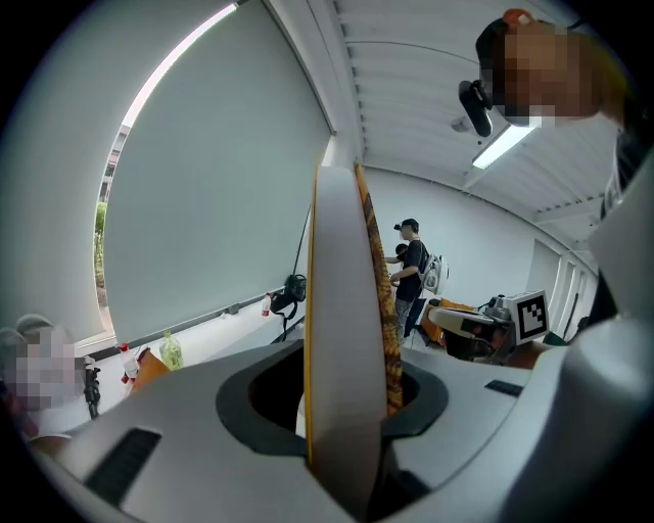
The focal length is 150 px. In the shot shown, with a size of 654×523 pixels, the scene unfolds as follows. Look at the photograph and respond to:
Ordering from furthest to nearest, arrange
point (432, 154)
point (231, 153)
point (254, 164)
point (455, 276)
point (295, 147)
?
point (455, 276) → point (432, 154) → point (295, 147) → point (254, 164) → point (231, 153)

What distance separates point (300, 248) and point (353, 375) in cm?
185.8

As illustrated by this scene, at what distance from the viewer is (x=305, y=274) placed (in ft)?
6.290

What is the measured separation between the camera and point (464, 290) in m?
2.271

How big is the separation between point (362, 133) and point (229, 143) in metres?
2.106

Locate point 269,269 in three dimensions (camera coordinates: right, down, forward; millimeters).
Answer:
(-557, 50, 1363)

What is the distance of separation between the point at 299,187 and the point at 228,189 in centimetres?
83.2

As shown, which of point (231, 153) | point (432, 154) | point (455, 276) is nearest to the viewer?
point (231, 153)

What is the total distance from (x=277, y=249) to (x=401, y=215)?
6.969 feet

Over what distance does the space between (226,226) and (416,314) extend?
229.9cm

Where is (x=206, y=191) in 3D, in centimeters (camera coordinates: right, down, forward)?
(-62.0, -36.5, 61.7)

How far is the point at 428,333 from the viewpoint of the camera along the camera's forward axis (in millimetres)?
2033

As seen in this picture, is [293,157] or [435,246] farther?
[435,246]

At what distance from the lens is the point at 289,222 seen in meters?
1.474

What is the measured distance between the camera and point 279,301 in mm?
1408

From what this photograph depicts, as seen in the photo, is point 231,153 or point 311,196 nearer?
point 231,153

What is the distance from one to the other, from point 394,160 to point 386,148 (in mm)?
311

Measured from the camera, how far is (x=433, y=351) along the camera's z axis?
70.49 inches

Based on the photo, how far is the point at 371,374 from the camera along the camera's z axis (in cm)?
7.0

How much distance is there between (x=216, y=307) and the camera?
2.839 ft

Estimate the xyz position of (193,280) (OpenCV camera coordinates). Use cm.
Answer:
(-73.7, 9.0, 67.5)

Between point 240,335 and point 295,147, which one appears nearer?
point 240,335

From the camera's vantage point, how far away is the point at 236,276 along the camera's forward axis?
0.997 m
